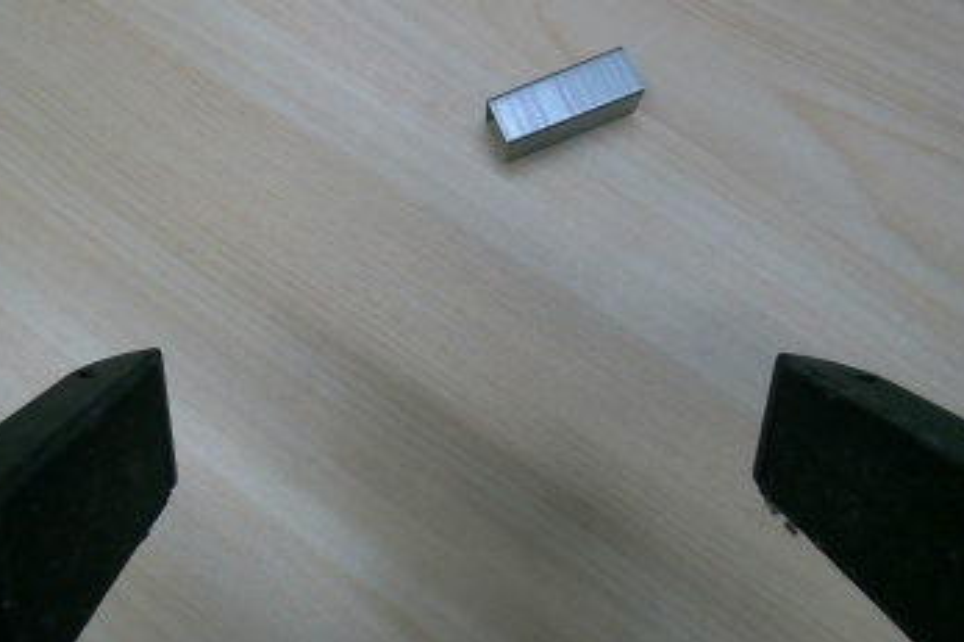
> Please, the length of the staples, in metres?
0.035 m
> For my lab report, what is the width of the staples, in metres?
0.015 m
